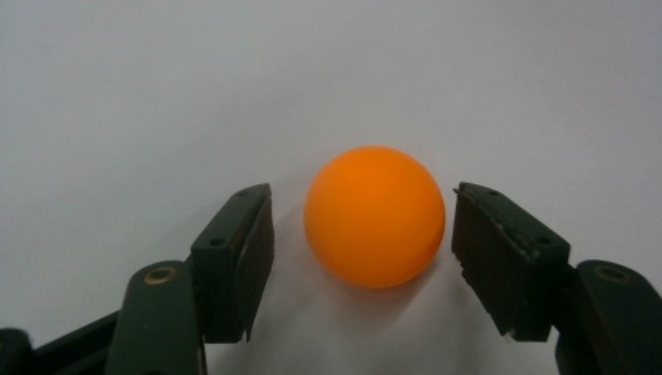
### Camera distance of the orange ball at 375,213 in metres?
about 0.08 m

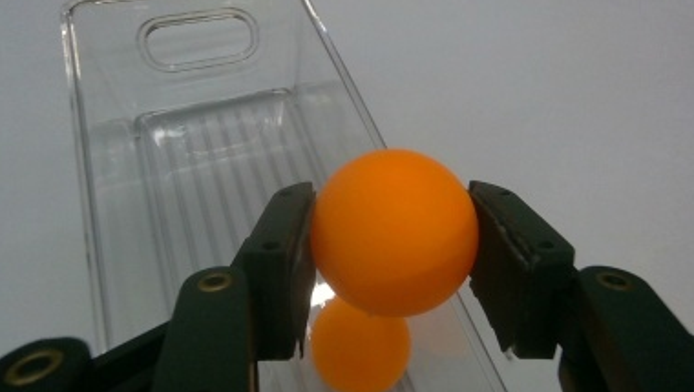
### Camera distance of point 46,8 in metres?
about 0.25 m

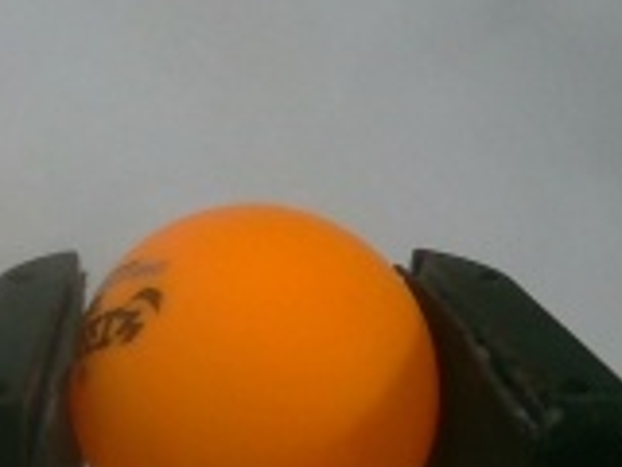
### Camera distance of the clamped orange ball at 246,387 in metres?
about 0.07 m

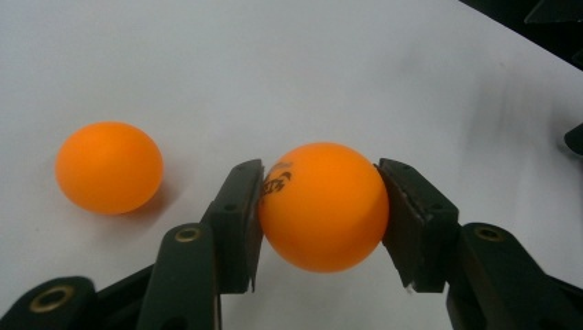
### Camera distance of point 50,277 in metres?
about 0.12 m

